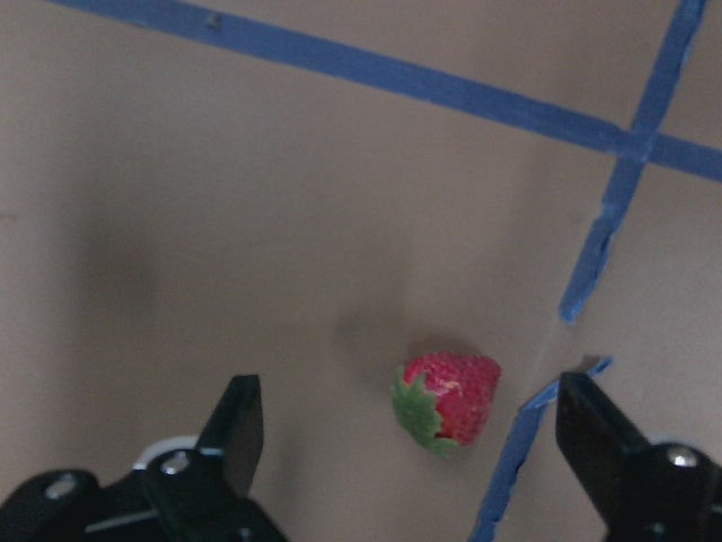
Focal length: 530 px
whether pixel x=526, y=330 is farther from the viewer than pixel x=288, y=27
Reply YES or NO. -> YES
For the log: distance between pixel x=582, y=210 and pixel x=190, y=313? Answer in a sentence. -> I get 13.5 cm.
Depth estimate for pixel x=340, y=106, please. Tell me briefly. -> Approximately 16.3 cm.
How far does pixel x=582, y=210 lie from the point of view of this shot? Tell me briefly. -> 17.4 cm.
